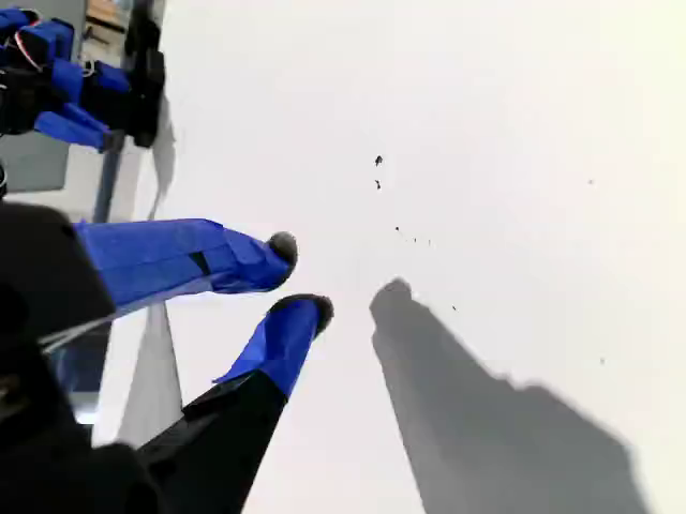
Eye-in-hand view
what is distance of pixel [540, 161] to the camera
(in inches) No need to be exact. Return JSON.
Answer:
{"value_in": 4}
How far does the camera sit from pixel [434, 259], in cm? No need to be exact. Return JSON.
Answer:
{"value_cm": 14}
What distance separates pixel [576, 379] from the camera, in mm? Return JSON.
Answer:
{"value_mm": 100}
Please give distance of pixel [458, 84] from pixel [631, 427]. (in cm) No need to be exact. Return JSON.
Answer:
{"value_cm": 10}
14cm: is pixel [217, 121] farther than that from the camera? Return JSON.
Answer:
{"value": true}
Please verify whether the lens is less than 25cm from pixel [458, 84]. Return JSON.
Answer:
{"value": true}
